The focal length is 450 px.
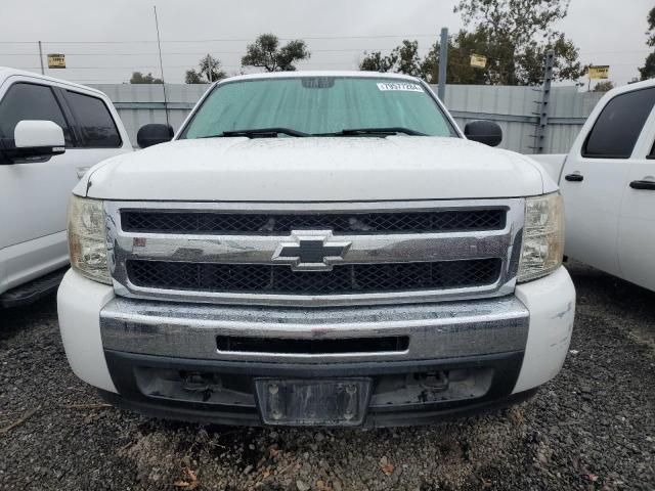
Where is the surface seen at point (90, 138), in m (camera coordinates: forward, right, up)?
(4.24, -2.24, 1.01)

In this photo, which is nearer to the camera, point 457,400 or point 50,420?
point 457,400

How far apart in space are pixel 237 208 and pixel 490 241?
92 cm

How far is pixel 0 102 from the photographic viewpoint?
10.3 feet

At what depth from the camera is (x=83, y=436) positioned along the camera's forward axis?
2.13m

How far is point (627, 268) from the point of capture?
3.28 meters

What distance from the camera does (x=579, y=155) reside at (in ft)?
12.9

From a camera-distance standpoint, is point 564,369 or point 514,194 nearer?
point 514,194

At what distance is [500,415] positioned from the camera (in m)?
2.28

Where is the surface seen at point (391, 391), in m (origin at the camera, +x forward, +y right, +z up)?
(1.66, 0.24, -0.54)

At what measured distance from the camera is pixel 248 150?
1.88 meters

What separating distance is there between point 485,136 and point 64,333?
267 centimetres

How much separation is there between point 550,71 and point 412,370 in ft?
39.8

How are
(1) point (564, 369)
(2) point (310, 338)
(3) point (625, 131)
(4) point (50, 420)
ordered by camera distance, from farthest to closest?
(3) point (625, 131) → (1) point (564, 369) → (4) point (50, 420) → (2) point (310, 338)

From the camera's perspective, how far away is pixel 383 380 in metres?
1.63

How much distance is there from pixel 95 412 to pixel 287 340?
4.60 feet

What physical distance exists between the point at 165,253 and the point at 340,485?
115cm

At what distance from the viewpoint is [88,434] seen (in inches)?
84.7

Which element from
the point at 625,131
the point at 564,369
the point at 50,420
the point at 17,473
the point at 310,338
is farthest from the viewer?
the point at 625,131

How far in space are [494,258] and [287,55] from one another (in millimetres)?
42361

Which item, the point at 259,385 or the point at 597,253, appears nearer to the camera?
the point at 259,385

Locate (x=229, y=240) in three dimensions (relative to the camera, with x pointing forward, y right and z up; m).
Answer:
(1.58, -0.34, 0.02)

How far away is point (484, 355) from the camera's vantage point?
158 centimetres
